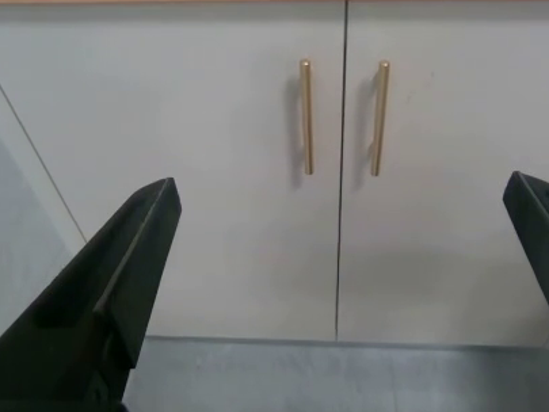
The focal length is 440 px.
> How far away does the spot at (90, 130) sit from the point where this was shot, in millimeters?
559 millimeters
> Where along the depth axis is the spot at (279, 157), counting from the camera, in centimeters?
55.8 centimeters
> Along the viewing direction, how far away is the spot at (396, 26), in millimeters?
422 millimeters
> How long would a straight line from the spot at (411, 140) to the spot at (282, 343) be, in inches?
25.5 inches
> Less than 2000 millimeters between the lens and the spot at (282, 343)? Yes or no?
yes
